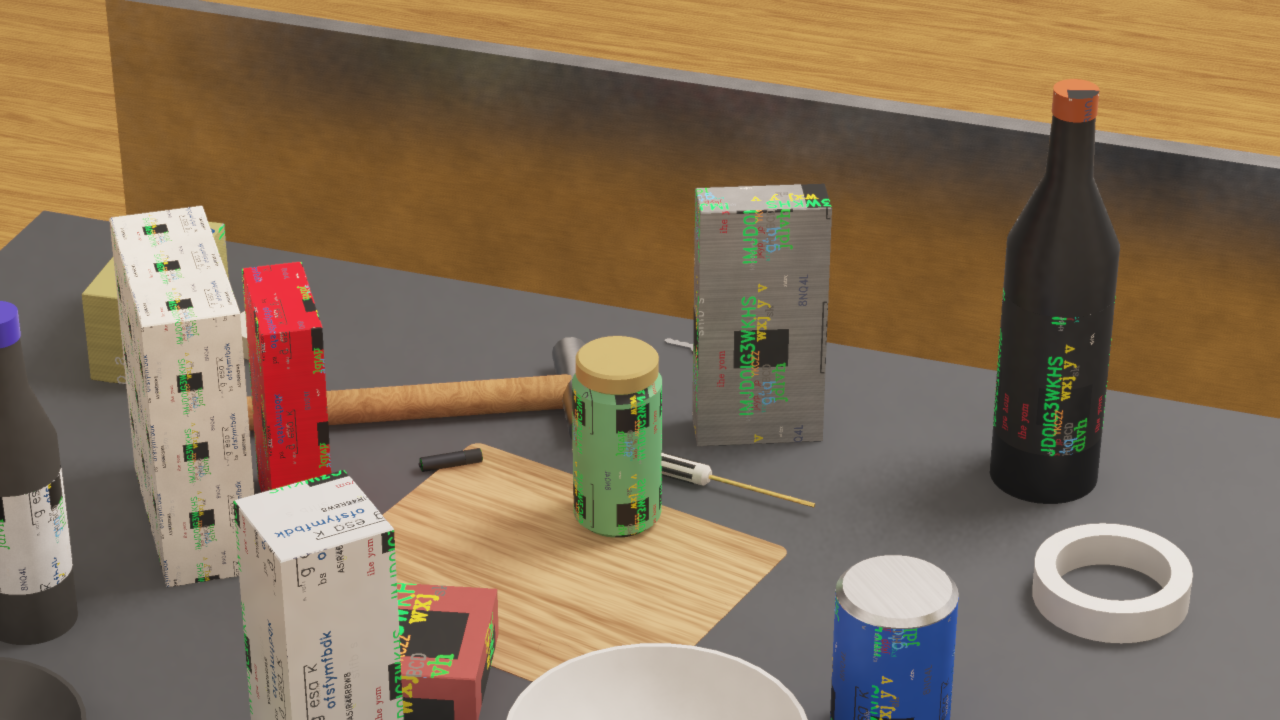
Operator: How far from the can located at (893, 641) is the jar located at (617, 436)? Round it.
Robot: 1 foot
Operator: In this picture, how far from the camera is the point at (650, 441)? Round it.
Robot: 7 feet
Operator: In the actual world, the box located at (286, 376) is how far from the point at (380, 697)? Round it.
Robot: 1 foot
